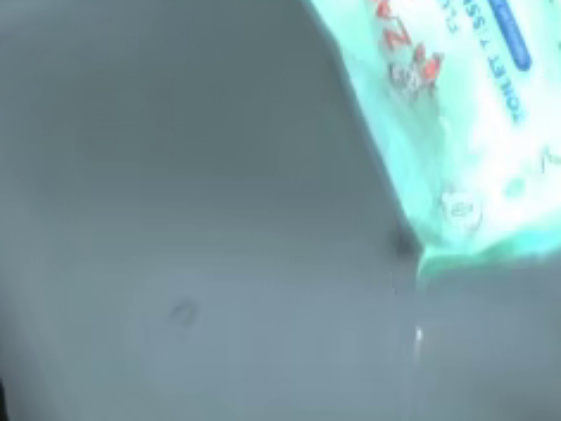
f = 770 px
Between the spot at 364,70 and the spot at 353,393, the one that comes first in depth is the spot at 364,70.
Between the spot at 469,101 and the spot at 198,5, the one that comes first in depth is the spot at 469,101.
Between the spot at 400,10 and the spot at 131,217, the one that comes first in depth is the spot at 400,10.
Looking through the camera, the spot at 426,317 is about 229 mm away.
The segment joining the spot at 131,217 and the spot at 426,317 has a length of 90 mm.
